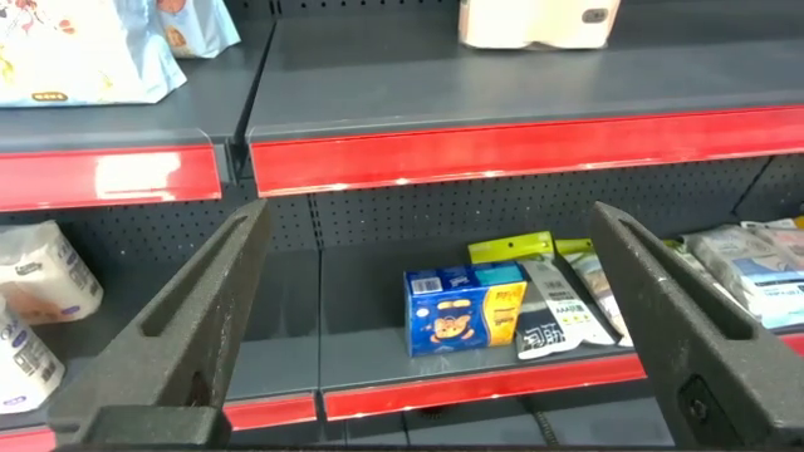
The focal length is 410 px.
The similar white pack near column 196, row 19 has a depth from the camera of 0.383 m.
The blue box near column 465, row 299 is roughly 0.163 m across.
